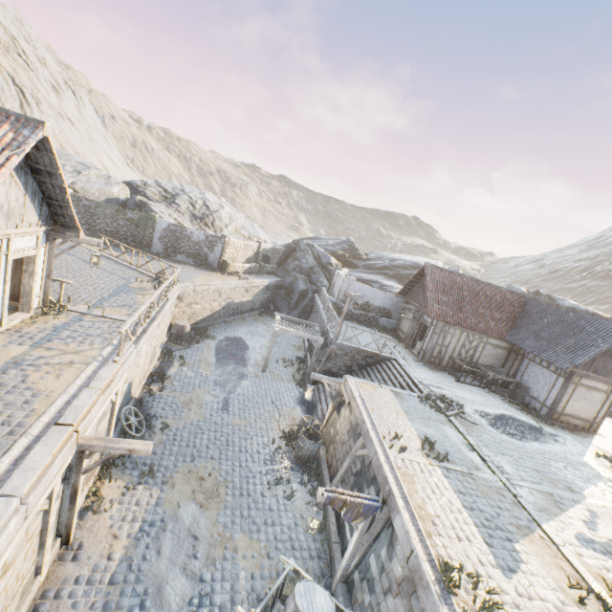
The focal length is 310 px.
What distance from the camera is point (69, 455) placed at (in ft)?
20.9

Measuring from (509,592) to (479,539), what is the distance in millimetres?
1075

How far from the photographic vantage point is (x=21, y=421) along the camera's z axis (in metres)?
6.42

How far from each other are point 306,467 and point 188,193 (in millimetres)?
33361

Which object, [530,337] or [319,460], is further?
[530,337]

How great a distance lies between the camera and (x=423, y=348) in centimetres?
1986

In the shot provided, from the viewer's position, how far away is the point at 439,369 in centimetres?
1914

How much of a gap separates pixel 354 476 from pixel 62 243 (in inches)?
506

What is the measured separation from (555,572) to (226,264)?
83.4 ft

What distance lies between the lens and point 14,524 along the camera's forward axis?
15.4 feet

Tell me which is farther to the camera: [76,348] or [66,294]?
[66,294]

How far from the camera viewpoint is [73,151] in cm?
4694

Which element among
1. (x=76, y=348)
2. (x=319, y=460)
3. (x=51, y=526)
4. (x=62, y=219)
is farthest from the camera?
(x=319, y=460)

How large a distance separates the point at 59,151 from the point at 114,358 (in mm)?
30343

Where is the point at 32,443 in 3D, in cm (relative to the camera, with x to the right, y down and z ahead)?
(-537, 269, 600)

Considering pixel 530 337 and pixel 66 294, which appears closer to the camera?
pixel 66 294

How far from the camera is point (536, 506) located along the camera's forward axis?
898 centimetres

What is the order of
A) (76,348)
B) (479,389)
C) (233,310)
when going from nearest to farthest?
(76,348), (479,389), (233,310)

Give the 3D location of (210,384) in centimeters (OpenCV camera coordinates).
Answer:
(-492, 408, 1583)

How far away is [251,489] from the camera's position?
1052 centimetres

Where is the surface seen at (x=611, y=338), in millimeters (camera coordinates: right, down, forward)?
(15000, 1620, 15023)

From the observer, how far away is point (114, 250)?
23.1 meters

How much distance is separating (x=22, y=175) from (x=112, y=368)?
5.78 meters
